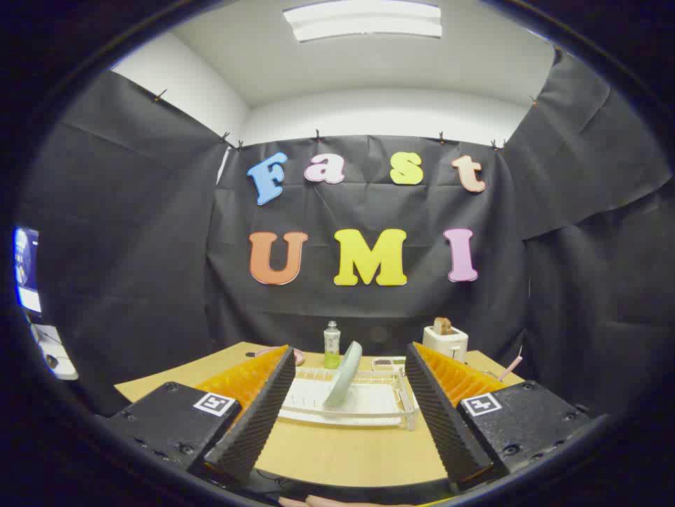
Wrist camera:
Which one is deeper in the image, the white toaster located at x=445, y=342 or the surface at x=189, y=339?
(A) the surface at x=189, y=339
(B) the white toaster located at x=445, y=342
(A)
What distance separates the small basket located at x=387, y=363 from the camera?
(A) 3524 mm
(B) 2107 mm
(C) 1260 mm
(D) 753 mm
(D)
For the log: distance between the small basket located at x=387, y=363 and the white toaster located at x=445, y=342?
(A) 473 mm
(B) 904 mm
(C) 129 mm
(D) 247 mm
(D)
